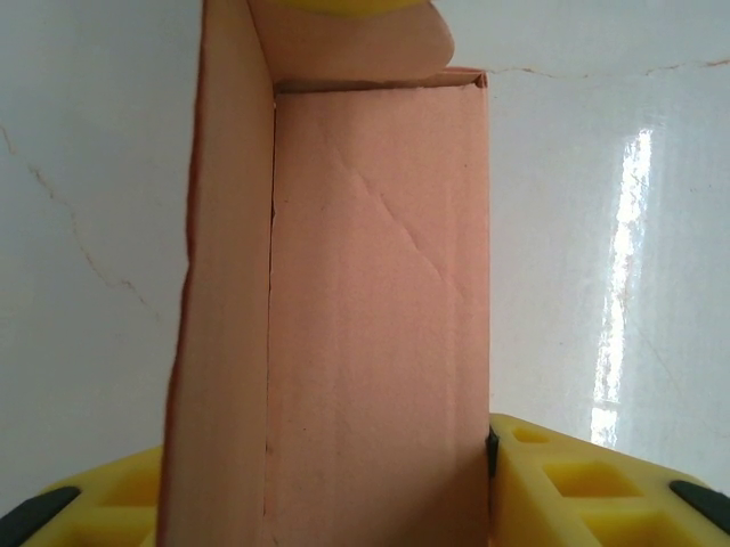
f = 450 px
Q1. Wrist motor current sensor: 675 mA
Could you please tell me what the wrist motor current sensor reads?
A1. 675 mA

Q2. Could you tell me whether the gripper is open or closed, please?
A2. Open, with the box between its fingers

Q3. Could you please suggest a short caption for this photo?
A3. Open cardboard box between yellow gripper fingers

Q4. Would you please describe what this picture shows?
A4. A brown cardboard box, open and with a creased panel, sits between two yellow gripper fingers above a glossy, pale surface with thin brownish veins.

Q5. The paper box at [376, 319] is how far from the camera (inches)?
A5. About 3.1 in from the camera.

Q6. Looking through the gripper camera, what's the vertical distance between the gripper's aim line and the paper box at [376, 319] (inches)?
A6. I'd say 1.2 in up.

